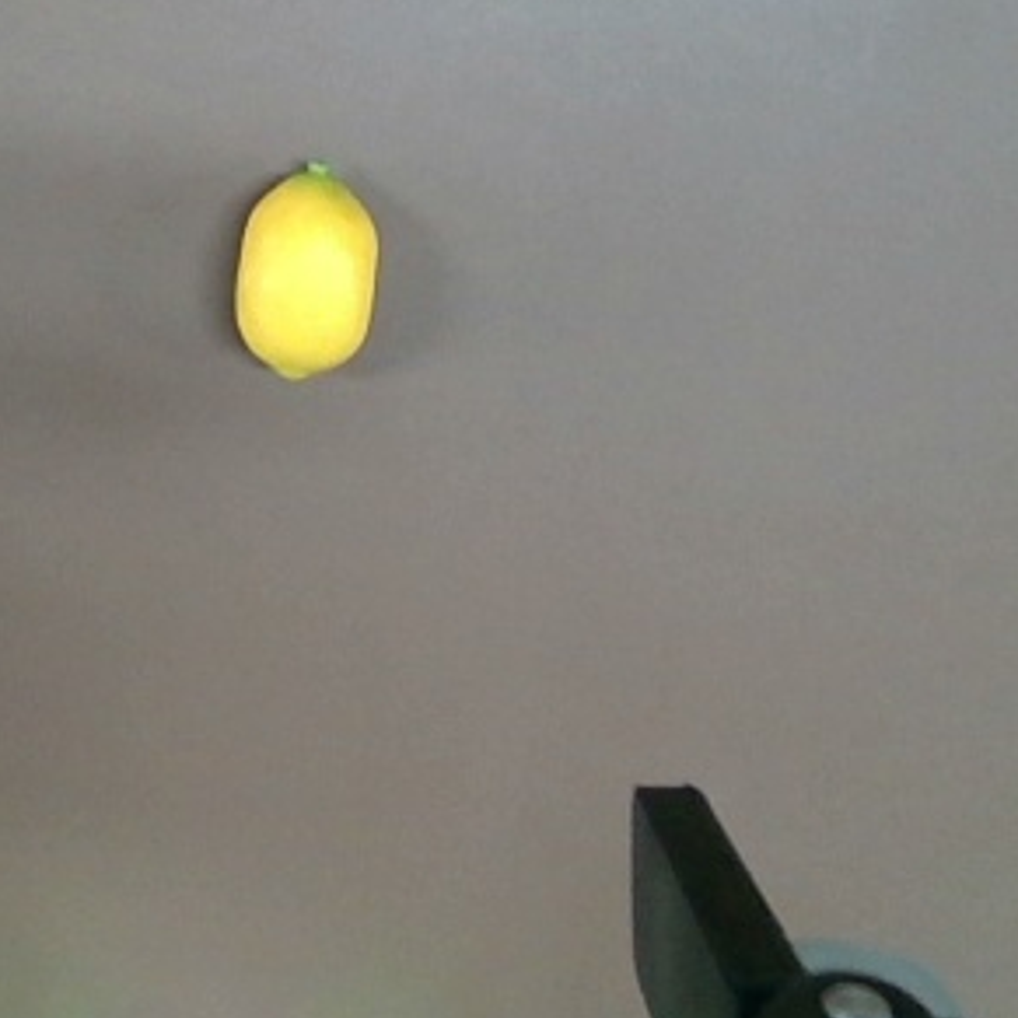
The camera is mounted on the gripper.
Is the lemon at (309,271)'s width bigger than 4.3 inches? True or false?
False.

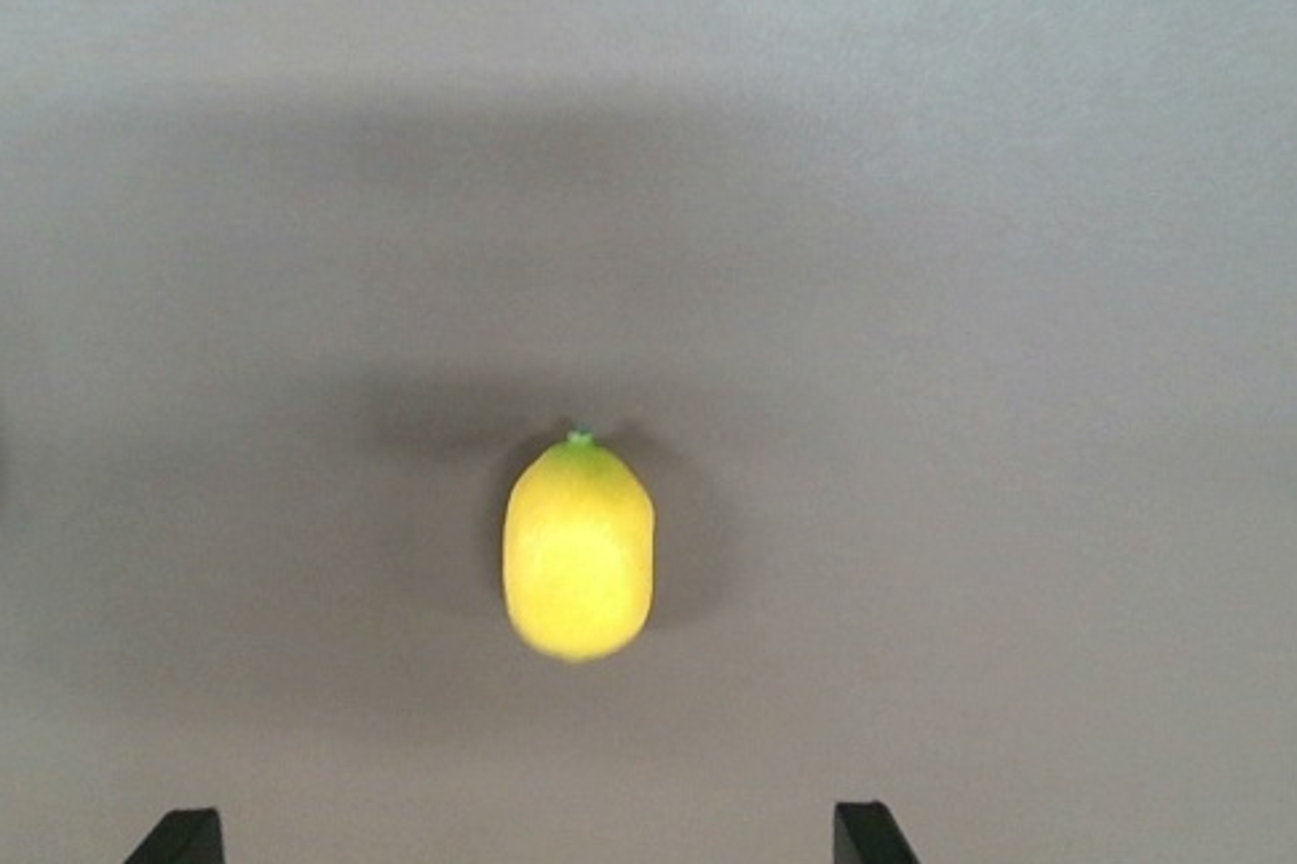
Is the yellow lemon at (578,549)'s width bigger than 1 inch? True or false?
True.

